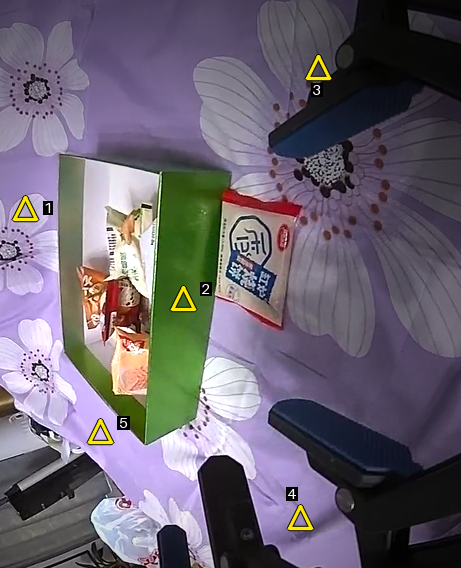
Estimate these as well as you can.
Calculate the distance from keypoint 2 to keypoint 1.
Looks like 42.8 centimetres.
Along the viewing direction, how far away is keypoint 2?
Depth: 28.1 centimetres.
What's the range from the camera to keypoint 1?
Estimated at 52.6 centimetres.
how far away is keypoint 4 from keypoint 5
Estimated: 42.0 centimetres.
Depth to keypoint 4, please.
27.3 centimetres or so.
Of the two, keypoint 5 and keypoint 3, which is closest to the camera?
The nearer one is keypoint 3.
